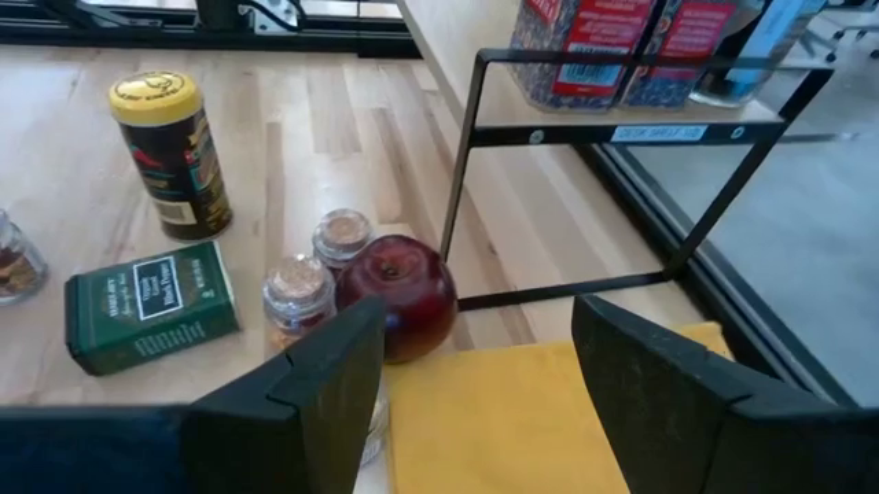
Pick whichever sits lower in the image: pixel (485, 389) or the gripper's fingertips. Pixel (485, 389)
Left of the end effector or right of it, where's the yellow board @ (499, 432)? Right
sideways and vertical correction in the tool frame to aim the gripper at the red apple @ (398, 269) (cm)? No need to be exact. Left 3 centimetres and down 4 centimetres
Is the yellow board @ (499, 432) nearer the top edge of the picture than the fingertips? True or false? False
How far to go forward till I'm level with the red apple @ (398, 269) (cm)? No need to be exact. 12 centimetres
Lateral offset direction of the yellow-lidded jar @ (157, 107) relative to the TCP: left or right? Left
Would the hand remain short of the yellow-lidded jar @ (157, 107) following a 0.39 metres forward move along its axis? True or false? False
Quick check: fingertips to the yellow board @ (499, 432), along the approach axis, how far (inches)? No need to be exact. 4 inches
